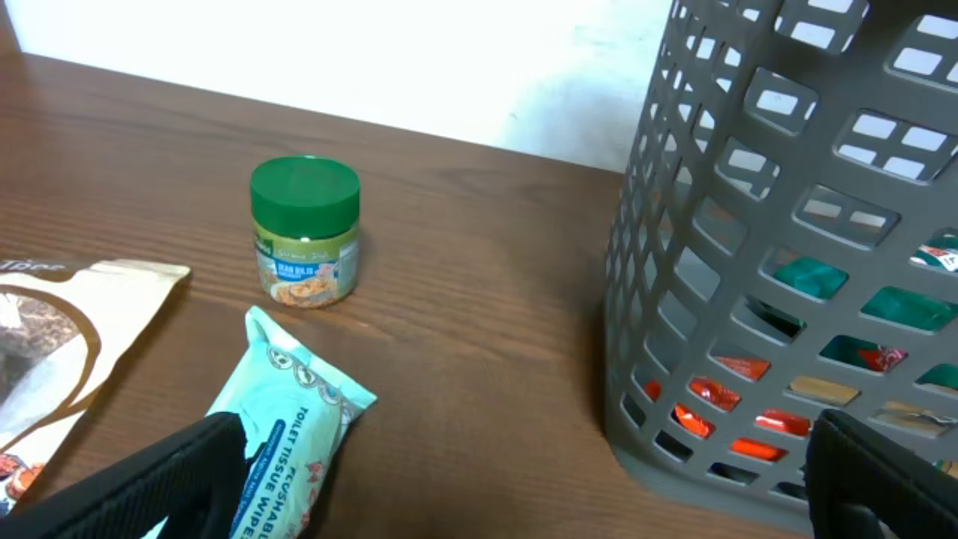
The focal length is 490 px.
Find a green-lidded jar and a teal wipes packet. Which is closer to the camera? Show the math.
Green-lidded jar: at (304, 186), depth ≈ 29.7 cm
Teal wipes packet: at (297, 402), depth ≈ 22.4 cm
Compare the depths: 22.4 < 29.7
Answer: teal wipes packet
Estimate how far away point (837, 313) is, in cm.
17.4
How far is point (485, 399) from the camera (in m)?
0.303
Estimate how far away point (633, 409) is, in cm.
26.7
